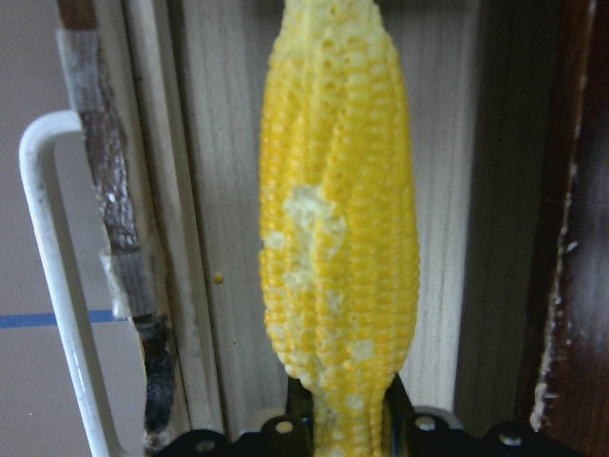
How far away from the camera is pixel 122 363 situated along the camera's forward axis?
34.5 cm

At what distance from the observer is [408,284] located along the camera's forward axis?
4.73 inches

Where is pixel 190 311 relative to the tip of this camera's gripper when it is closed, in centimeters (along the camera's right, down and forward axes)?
(-5.8, -2.6, 1.2)

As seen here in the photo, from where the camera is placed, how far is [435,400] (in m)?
0.25

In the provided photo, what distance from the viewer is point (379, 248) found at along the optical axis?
0.370 feet

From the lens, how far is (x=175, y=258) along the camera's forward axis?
0.537 ft

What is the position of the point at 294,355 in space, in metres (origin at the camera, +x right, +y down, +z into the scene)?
(-0.003, 0.034, 0.120)

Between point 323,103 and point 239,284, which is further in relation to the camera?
point 239,284

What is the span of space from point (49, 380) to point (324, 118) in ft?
1.11

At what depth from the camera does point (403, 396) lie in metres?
0.12

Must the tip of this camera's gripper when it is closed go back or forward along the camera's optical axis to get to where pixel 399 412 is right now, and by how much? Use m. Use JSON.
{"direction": "back", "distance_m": 0.044}

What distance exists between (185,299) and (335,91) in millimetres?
103

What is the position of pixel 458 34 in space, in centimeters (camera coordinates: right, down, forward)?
(6.7, -8.7, 19.5)

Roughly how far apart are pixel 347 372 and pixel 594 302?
86 millimetres

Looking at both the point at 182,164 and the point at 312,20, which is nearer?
the point at 312,20

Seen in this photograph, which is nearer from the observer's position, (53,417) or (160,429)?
(160,429)

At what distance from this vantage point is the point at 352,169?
107mm

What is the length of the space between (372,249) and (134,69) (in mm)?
97

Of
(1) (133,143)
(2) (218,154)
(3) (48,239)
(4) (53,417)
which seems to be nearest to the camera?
(1) (133,143)

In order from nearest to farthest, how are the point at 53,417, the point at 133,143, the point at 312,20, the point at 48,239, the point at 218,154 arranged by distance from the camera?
the point at 312,20, the point at 133,143, the point at 48,239, the point at 218,154, the point at 53,417

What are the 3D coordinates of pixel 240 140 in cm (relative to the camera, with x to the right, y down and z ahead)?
(-3.0, -4.0, 19.6)

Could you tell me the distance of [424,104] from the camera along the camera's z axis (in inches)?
7.96

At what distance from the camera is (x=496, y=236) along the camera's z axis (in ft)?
0.74

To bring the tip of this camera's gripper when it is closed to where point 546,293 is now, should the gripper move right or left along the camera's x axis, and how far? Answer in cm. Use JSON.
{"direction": "right", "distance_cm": 6.4}

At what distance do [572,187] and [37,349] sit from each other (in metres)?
0.36

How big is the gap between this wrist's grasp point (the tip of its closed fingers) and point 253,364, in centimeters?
8.0

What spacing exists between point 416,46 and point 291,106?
0.369 ft
